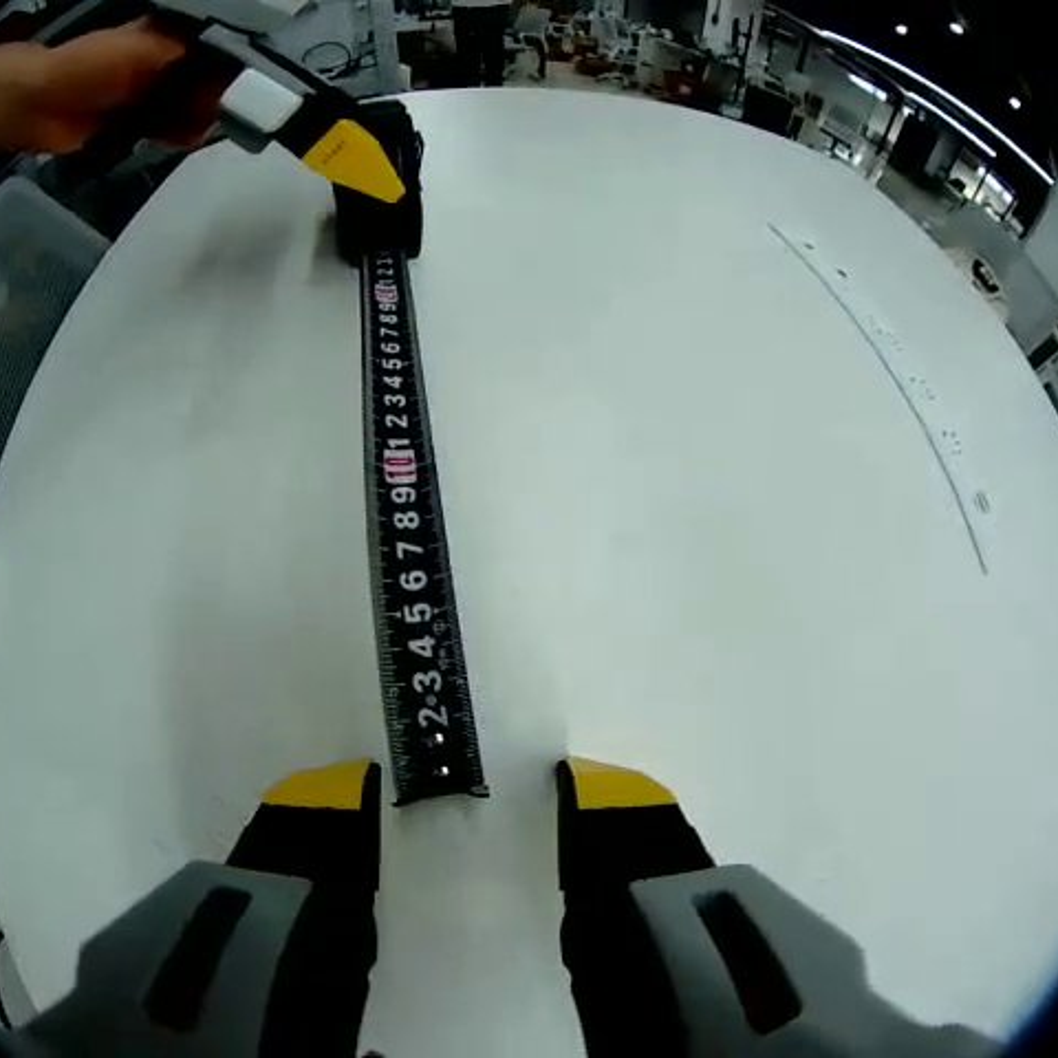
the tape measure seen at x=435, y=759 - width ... 2 cm
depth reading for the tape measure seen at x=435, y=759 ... 11 cm
